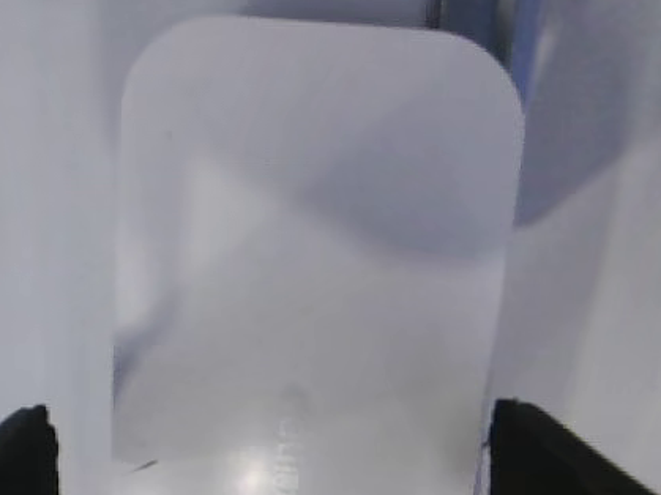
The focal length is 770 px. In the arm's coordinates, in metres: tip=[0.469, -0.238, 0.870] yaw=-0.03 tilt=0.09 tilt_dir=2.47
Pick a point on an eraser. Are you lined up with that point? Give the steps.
Eraser: pixel (314, 257)
Spot straight below the gripper: (271, 424)
Gap right in the picture ~ 0.006 m
Gap up in the picture ~ 0.028 m
Picture right, in the arm's axes = (cos(yaw), sin(yaw)) = (cos(-0.03), sin(-0.03)) = (1.000, -0.030)
Picture up, in the arm's axes = (-sin(yaw), cos(yaw)) = (0.030, 1.000)
Move = gap right * picture right + gap up * picture up = 0.006 * (1.000, -0.030) + 0.028 * (0.030, 1.000) = (0.007, 0.028) m
Target = tip + move = (0.469, -0.238) + (0.007, 0.028) = (0.476, -0.210) m
Length of the move = sqrt(0.007**2 + 0.028**2) = 0.029 m
Lined up (within 0.02 m)? 0.029 >= 0.02, so no
